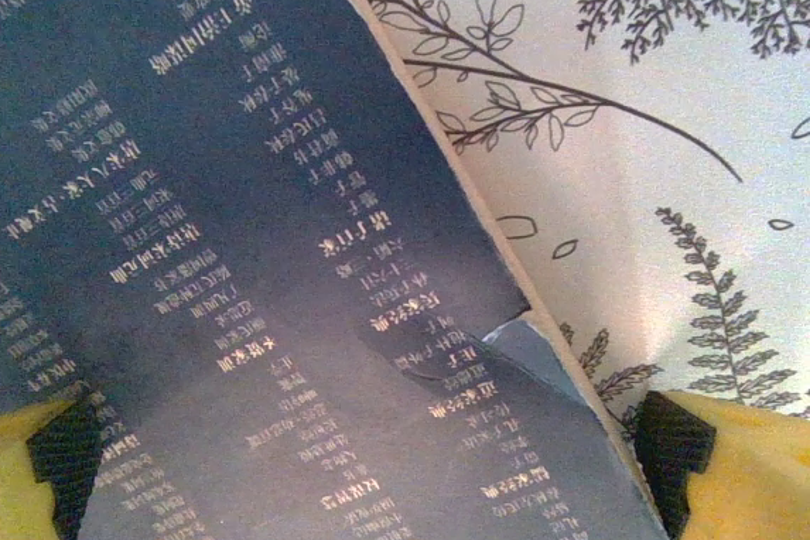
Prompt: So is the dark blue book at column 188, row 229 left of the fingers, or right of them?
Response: Left.

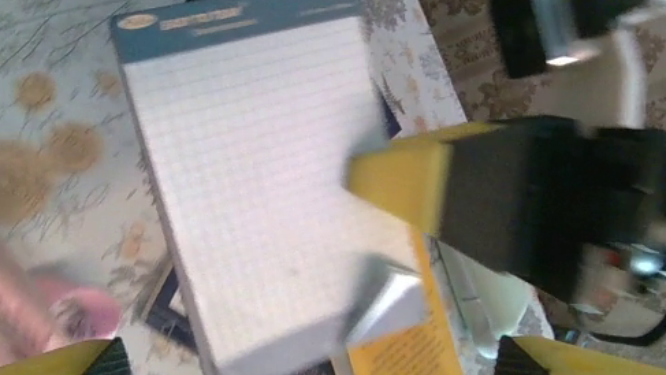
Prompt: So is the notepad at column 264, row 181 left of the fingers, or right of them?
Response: Left.

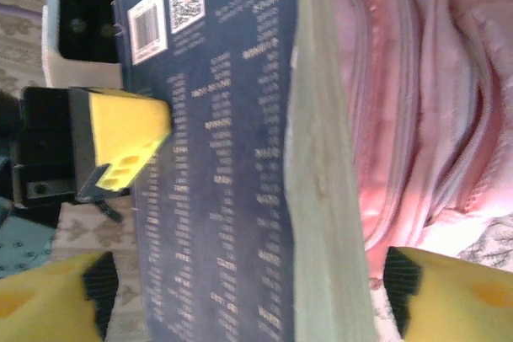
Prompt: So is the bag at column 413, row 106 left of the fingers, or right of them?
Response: Right.

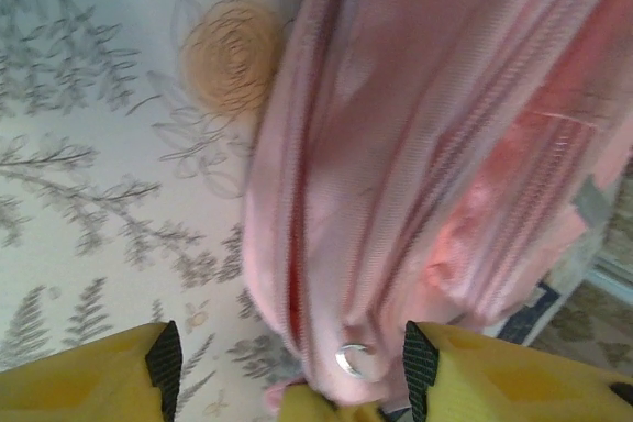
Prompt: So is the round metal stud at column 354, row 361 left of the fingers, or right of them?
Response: Right.

